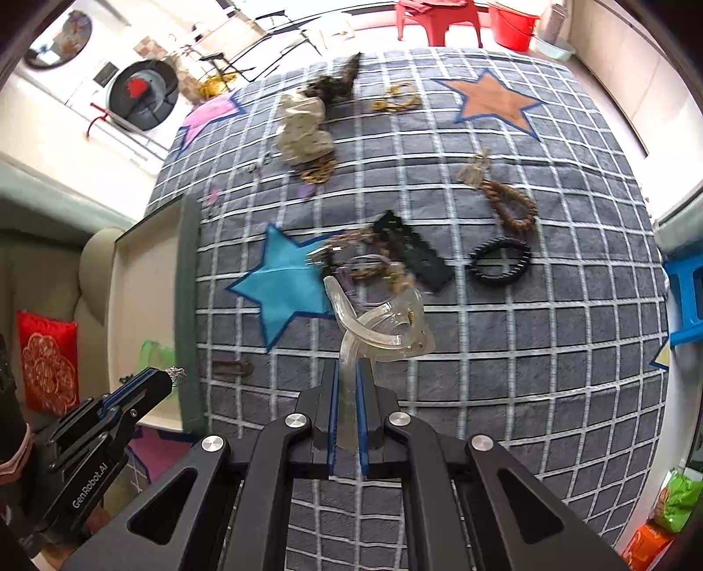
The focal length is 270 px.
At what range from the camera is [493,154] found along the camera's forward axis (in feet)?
0.72

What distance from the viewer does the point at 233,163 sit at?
1.045ft

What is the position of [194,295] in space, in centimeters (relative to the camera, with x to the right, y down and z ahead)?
(-17.9, -0.5, 28.8)

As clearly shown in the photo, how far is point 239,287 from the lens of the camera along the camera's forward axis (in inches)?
10.74

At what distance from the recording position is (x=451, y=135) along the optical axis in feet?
0.78

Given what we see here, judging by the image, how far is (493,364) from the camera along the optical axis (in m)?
0.19

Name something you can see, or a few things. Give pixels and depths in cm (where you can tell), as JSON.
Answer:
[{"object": "black comb-like clip", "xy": [413, 253], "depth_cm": 22.4}, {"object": "cream scrunchie", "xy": [303, 128], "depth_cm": 24.5}, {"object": "black coiled hair tie", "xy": [499, 262]}, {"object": "blue star", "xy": [286, 286], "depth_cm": 25.6}, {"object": "brown hair pin", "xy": [231, 368], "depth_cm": 25.8}, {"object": "brown beaded bracelet", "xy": [512, 207]}]

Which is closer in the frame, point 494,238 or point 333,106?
point 494,238

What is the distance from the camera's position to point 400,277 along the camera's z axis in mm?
215

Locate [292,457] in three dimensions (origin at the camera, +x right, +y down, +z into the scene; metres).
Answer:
(-0.014, 0.043, 0.063)

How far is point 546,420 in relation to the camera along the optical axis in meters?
0.17

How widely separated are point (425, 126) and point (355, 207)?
0.434 feet

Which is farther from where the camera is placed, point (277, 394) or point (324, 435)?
point (277, 394)

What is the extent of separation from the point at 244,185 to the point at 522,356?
35.4 centimetres

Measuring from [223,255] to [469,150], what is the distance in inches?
11.63

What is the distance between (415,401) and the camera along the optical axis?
20.5cm

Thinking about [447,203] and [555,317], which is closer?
[555,317]
